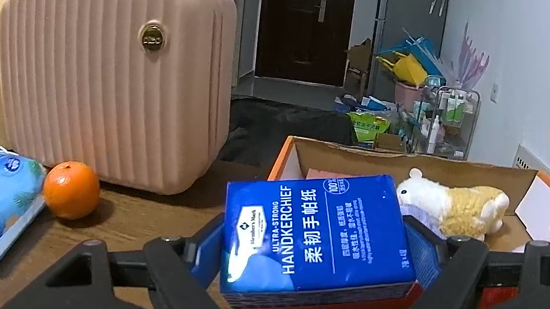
If the tissue pack seen at (315, 235) started tipping sideways toward the llama toy seen at (457, 204), which side of the tissue pack seen at (315, 235), right or left as the camera sees it, would need a brace?
a) left b) right
b) right
To nest the tissue pack seen at (315, 235) onto the llama toy seen at (457, 204), which horizontal direction must the tissue pack seen at (315, 235) move as the camera sees it: right or left?
a) right b) left
a) right
Would the pink case seen at (117, 81) sit on the left once the photo is rotated through 180 degrees?
a) no b) yes
a) no
Suppose a depth sensor's output is colored so far things are bright and near things are dark. Which of the tissue pack seen at (315, 235) or the llama toy seen at (457, 204) shows up brighter?
a) the tissue pack b) the llama toy
b) the llama toy
If the tissue pack seen at (315, 235) gets picked up only if it is not farther from the camera than the llama toy seen at (457, 204), does the tissue pack seen at (315, 235) get picked up?
a) no b) yes
b) yes
